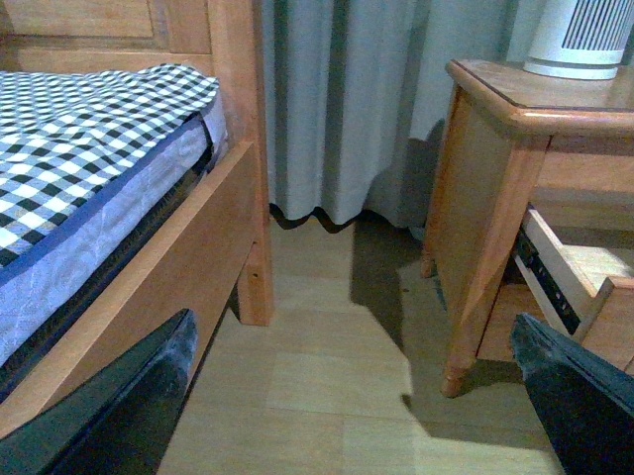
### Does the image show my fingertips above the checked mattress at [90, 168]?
No.

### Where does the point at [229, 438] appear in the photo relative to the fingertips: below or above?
In the photo, the point at [229, 438] is below the fingertips.

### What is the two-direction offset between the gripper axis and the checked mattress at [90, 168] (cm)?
Move 17.6 cm left and 2.8 cm down.

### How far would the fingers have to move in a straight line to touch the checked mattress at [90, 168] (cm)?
Around 26.9 cm to the checked mattress at [90, 168].

